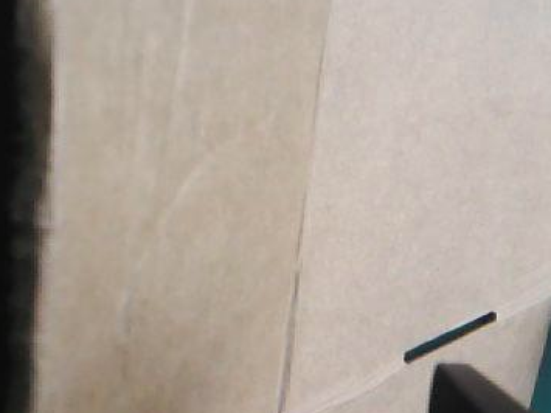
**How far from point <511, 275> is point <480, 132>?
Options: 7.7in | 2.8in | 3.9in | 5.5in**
2.8in

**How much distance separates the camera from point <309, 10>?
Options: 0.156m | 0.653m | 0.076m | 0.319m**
0.156m

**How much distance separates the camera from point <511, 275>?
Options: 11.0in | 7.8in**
11.0in

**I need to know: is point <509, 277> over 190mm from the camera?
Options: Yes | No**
Yes

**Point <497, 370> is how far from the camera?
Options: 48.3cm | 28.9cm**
28.9cm

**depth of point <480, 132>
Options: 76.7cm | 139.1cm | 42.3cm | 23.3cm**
23.3cm

